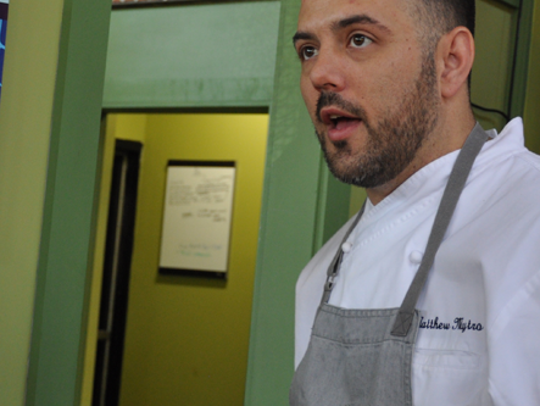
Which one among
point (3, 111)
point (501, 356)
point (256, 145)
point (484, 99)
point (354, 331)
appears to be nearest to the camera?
point (501, 356)

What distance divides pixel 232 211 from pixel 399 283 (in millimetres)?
4279

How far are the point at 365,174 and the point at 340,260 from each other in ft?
0.55

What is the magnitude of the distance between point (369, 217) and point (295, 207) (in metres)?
1.15

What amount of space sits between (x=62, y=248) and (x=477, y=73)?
170 centimetres

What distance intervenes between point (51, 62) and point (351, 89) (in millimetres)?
638

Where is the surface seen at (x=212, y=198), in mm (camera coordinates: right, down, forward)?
(-329, -27, 5697)

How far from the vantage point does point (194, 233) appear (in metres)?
5.73

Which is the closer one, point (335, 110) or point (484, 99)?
point (335, 110)

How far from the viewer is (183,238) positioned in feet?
18.9

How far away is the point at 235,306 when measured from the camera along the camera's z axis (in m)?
5.55

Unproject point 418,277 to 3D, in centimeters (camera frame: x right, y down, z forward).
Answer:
(20, 10, 132)

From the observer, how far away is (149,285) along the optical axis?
5865mm

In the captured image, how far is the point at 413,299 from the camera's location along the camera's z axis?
51.5 inches

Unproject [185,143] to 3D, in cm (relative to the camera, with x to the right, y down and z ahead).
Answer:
(-49, -35, 585)

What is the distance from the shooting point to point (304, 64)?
155 centimetres

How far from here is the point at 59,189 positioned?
1802 millimetres

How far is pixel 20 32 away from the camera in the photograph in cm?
176

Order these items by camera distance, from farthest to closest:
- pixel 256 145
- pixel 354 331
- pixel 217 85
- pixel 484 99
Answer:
pixel 256 145 > pixel 217 85 > pixel 484 99 > pixel 354 331

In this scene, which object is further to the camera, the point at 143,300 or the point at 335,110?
the point at 143,300

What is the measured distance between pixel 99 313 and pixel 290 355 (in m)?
3.33

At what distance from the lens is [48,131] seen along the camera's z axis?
1803 millimetres
